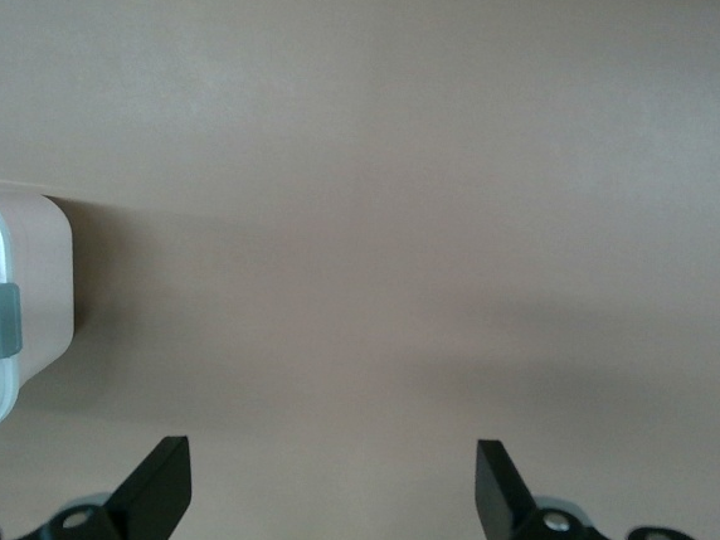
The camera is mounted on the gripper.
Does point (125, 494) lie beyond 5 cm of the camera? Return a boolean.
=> True
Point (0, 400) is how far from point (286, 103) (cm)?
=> 39.8 cm
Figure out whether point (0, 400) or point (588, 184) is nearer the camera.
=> Point (0, 400)
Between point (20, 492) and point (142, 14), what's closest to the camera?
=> Point (142, 14)
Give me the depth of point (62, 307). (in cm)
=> 53.6 cm
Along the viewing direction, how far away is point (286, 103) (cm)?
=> 52.1 cm
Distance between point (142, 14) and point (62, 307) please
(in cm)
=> 32.4 cm
